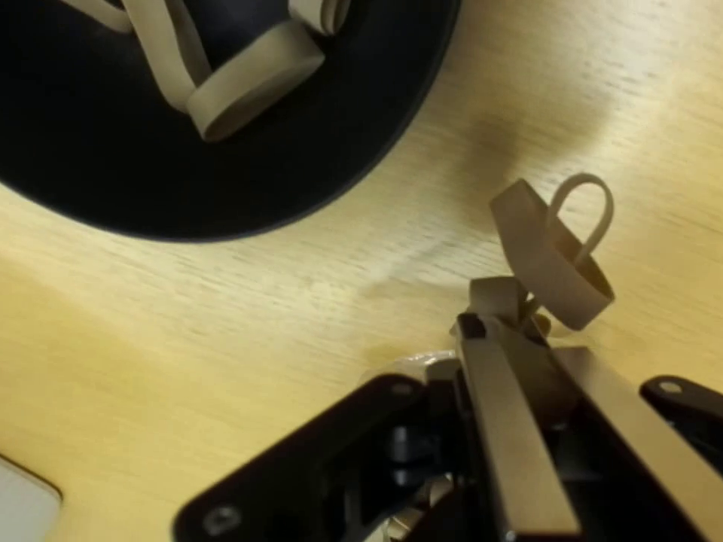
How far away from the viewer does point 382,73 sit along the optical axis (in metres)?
0.186

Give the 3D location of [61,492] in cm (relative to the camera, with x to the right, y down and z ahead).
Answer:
(-19.2, 14.3, 36.8)

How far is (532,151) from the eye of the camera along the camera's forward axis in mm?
208

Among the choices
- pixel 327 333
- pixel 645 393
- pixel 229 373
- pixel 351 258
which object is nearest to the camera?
pixel 645 393

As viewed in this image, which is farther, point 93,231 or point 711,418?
point 93,231

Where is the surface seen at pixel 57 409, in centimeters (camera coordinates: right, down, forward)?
(-17.4, 8.0, 32.9)

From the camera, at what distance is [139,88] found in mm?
214

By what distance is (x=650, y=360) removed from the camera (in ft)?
0.801

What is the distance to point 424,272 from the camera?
0.795 ft

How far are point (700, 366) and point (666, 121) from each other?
0.382 feet

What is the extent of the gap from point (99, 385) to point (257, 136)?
18.6cm

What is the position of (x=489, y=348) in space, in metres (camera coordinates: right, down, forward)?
(0.032, 0.019, 0.135)

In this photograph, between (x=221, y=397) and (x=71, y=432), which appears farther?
(x=71, y=432)

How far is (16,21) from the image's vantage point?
0.672ft

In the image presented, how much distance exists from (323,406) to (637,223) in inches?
6.98

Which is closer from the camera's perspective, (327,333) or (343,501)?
(343,501)

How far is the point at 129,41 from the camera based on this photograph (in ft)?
0.692

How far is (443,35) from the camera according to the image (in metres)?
0.147

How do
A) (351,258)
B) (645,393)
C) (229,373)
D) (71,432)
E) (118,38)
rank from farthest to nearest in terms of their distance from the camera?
(71,432) → (229,373) → (351,258) → (118,38) → (645,393)

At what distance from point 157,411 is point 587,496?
0.277m

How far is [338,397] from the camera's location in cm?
28.9

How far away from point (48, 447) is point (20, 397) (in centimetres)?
4.1

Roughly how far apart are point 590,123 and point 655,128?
0.076 ft
